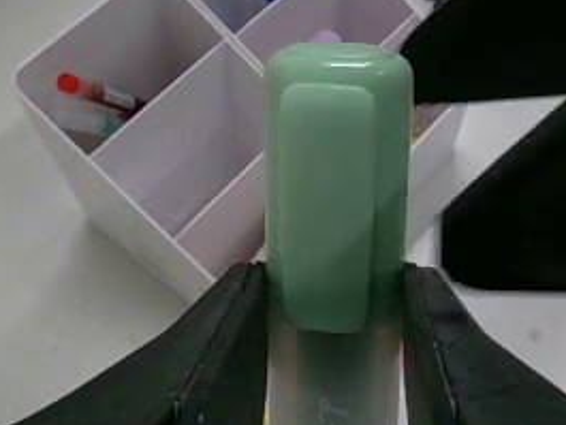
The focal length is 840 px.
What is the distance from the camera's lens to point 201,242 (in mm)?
420

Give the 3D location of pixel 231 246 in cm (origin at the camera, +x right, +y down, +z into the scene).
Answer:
(-2.6, 1.8, 45.2)

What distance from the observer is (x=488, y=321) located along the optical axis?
1.543 ft

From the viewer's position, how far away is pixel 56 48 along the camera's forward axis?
405mm

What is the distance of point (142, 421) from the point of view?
0.082 metres

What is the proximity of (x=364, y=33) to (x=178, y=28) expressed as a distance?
11.6 cm

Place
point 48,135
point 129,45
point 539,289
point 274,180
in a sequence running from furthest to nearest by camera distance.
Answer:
1. point 129,45
2. point 48,135
3. point 274,180
4. point 539,289

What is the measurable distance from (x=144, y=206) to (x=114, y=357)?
0.086 m

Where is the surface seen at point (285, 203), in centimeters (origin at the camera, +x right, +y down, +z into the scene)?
(0.1, -0.1, 13.0)

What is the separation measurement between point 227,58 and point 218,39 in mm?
11

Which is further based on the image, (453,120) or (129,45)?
(453,120)

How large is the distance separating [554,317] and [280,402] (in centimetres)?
36.1

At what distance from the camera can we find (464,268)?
10.4 cm

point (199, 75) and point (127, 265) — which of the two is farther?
point (127, 265)

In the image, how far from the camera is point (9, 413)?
458 millimetres

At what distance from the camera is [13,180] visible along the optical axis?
0.525 metres

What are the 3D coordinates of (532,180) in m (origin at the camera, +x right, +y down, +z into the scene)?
(0.030, -0.004, 0.097)

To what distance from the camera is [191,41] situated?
0.450m

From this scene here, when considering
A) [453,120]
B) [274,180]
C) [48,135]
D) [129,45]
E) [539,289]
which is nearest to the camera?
[539,289]

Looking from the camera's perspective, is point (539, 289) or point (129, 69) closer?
point (539, 289)

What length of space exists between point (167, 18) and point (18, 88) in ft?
0.301

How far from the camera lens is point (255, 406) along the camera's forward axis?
4.69 inches
